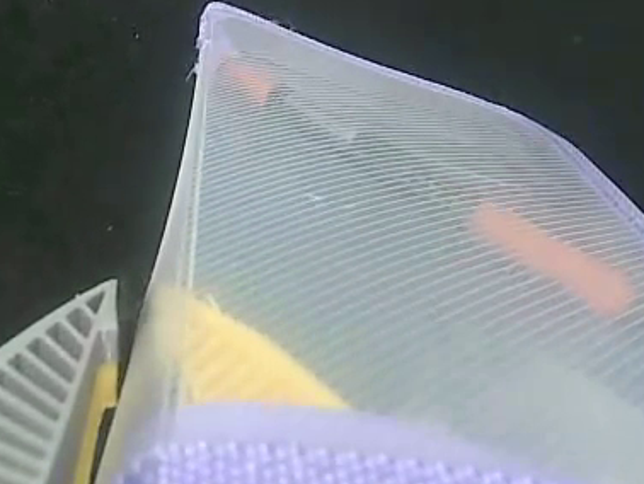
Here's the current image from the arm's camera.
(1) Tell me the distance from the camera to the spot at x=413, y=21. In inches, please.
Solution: 10.7 inches
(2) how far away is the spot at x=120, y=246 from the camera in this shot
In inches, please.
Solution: 9.7 inches
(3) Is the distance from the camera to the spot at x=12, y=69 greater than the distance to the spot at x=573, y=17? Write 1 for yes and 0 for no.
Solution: 0
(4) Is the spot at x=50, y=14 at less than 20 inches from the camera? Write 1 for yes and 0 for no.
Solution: 1
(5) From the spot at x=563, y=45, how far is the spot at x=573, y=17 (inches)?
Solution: 0.4 inches
